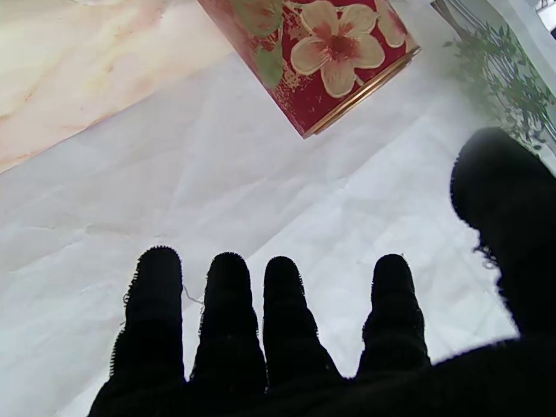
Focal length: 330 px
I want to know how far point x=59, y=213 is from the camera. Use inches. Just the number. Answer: 13.6
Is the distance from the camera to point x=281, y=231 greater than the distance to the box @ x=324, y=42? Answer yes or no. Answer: Yes.
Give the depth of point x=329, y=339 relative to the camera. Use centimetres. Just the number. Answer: 40.7
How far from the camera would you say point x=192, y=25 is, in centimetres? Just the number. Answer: 33.2
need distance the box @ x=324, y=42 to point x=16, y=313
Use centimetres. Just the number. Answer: 35.5
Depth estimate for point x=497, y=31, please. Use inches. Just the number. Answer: 29.7
